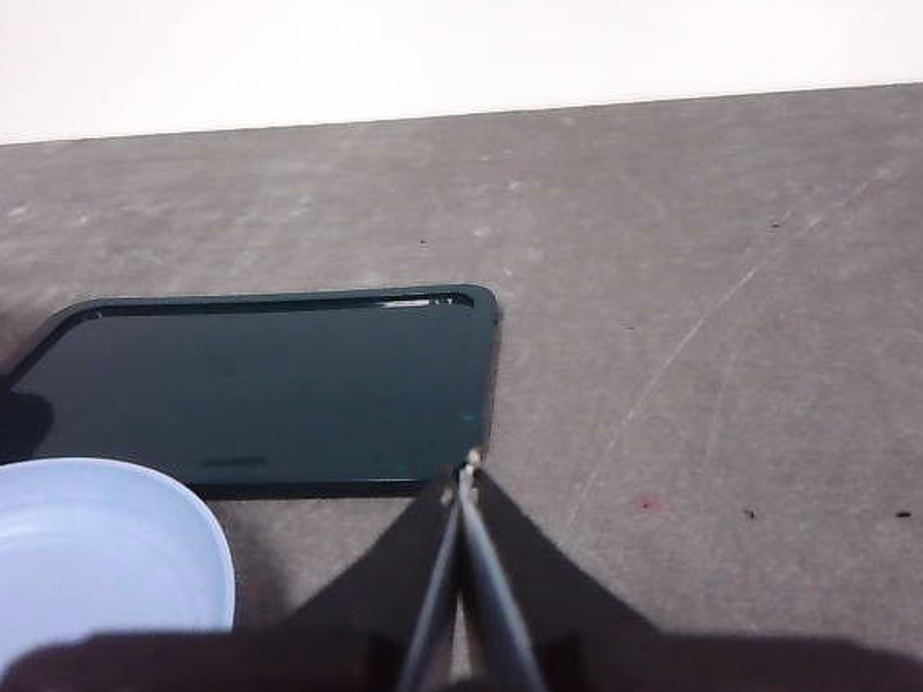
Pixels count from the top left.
> How far ahead of your fingertips is the dark tray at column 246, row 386, counting only the way the gripper faces in cm? No need to be exact. Tell me briefly.
I'd say 23cm.
> Looking at the gripper, is the dark tray off to its left or its right? Tell me briefly.
Left!
